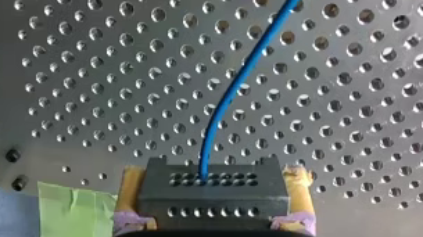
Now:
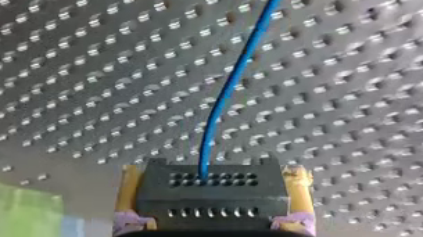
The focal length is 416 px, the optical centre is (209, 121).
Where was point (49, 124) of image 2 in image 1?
[108, 122]
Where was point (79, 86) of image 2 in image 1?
[139, 82]
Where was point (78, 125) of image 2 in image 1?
[138, 122]
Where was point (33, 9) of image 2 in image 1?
[92, 3]
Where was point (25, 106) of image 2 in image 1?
[83, 104]
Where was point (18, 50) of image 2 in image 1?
[76, 48]
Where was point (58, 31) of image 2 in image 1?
[118, 25]
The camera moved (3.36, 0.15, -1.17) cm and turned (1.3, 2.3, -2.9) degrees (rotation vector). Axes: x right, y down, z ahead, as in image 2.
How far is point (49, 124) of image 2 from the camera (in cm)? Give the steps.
In image 1: (108, 122)
Lens distortion: small
With the camera's turn undone = (108, 122) rotated by (-1.3, -2.3, 2.9) degrees = (90, 126)
Disparity in x = 90 - 49 = 41 px
Pixels from centre = 90 - 209 = -119 px
Depth = (focal length × move right - pixels from centre × move ahead) / disparity = (416 × 3.36 - (-119) × (-1.17)) / 41 = (1397.76 - 139.23) / 41 = 1258.53 / 41 = 30.7 cm
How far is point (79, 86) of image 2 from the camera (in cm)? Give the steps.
In image 1: (139, 82)
Lens distortion: small
With the camera's turn undone = (139, 82) rotated by (-1.3, -2.3, 2.9) degrees = (124, 87)
Disparity in x = 124 - 79 = 45 px
Pixels from centre = 124 - 209 = -85 px
Depth = (focal length × move right - pixels from centre × move ahead) / disparity = (416 × 3.36 - (-85) × (-1.17)) / 45 = (1397.76 - 99.45) / 45 = 1298.31 / 45 = 28.9 cm
